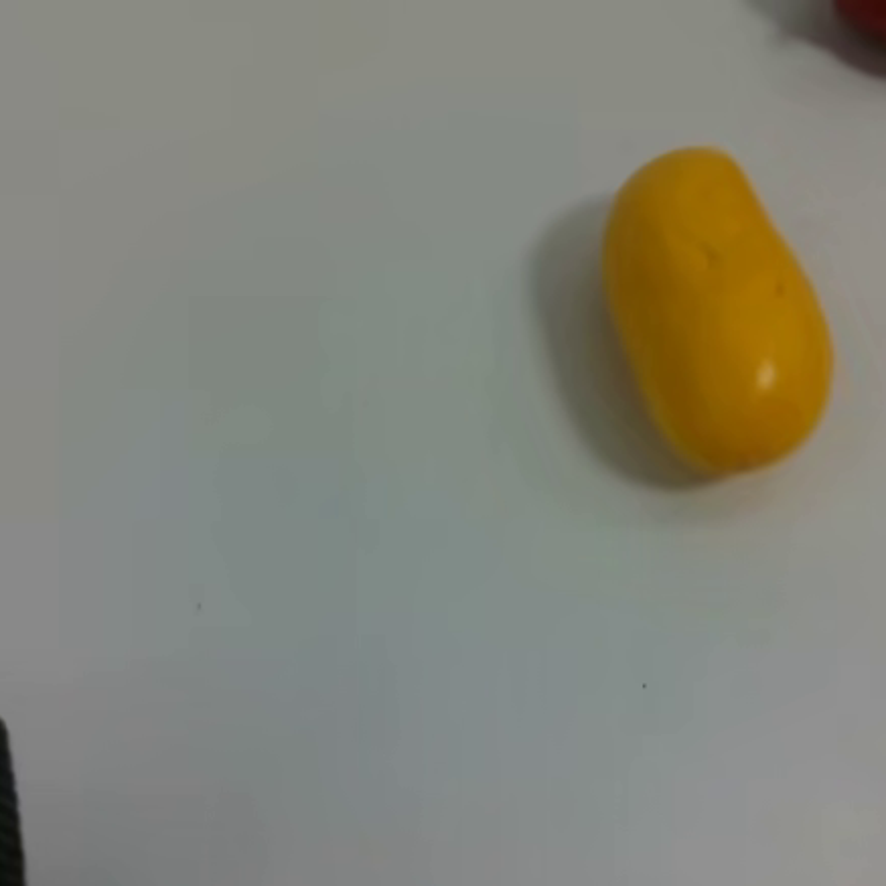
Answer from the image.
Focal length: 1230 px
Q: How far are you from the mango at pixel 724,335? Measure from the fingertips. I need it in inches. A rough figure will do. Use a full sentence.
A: The Euclidean distance from the gripper fingertips to the mango at pixel 724,335 is 10 inches.
